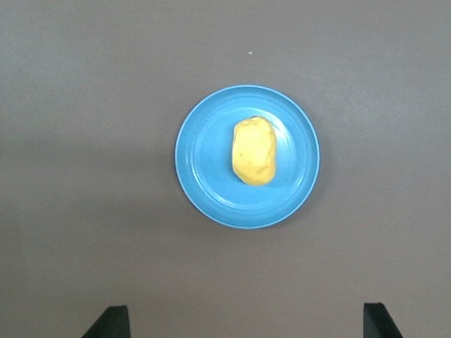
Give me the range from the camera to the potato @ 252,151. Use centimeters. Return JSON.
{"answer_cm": 51.0}
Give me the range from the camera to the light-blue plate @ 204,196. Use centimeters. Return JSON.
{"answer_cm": 55.6}
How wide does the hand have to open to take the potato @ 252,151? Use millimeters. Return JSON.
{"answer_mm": 57}
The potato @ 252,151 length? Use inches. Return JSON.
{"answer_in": 3.5}
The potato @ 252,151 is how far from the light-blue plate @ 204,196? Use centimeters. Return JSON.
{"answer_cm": 10.3}
